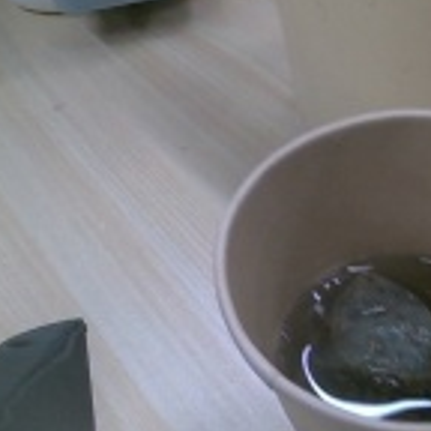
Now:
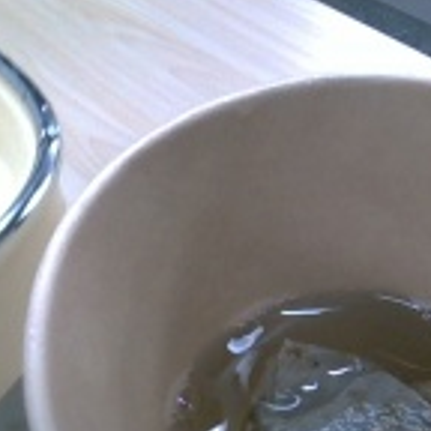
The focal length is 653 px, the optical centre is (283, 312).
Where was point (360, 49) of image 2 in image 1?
out of view
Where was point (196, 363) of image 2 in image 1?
moved
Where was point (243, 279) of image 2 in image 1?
moved
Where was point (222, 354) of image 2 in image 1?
moved
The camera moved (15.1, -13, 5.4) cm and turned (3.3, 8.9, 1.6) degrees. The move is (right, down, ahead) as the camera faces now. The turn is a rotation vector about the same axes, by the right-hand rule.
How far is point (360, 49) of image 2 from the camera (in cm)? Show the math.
Match in image 1: out of view, so can't triangulate
Depth by eye ≈ 37.6 cm
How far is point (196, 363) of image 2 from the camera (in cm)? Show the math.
Match in image 1: it moved, so can't triangulate
Depth by eye ≈ 11.6 cm
